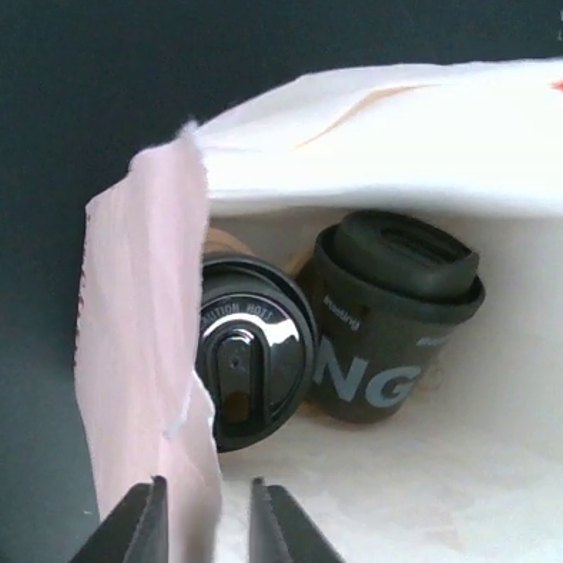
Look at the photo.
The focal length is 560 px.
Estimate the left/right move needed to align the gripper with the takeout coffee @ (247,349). right by 1.5 cm
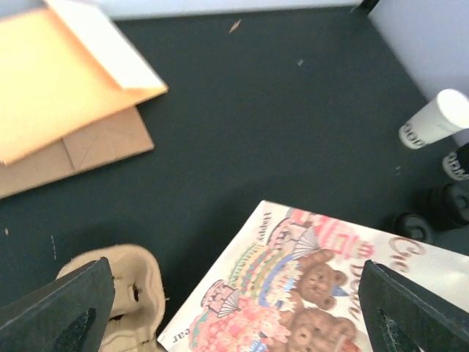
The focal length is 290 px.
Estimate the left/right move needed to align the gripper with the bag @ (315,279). right by 7.8 cm
